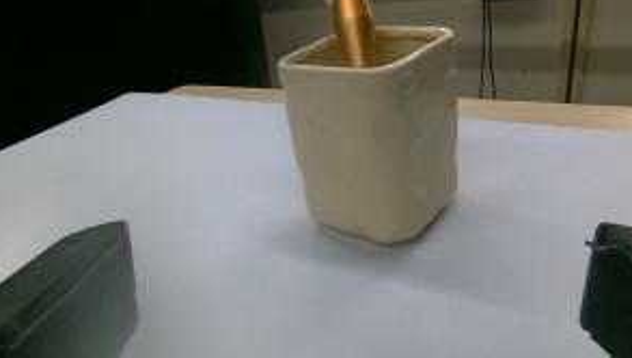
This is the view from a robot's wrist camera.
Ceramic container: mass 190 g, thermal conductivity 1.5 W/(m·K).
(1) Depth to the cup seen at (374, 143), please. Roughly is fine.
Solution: 24 centimeters
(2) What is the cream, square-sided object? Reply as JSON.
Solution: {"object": "cup"}
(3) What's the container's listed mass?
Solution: 190 g
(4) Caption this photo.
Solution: A cream ceramic cup holding a copper-coloured object stands on a white surface between dark gripper fingers.
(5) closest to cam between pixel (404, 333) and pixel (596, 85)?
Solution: pixel (404, 333)
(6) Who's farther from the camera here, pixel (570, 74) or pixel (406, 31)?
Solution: pixel (570, 74)
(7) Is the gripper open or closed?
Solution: The gripper is open, with its two fingers wide apart.
